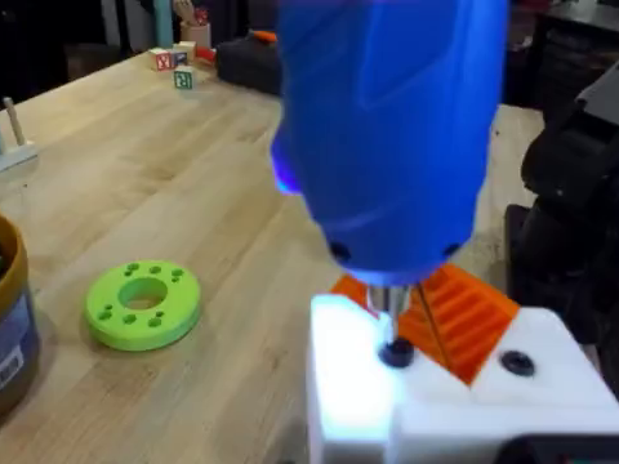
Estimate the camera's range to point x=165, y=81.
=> 32.2 inches
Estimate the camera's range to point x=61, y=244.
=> 17.1 inches
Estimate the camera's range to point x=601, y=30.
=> 58.1 inches
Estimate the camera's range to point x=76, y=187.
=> 20.4 inches
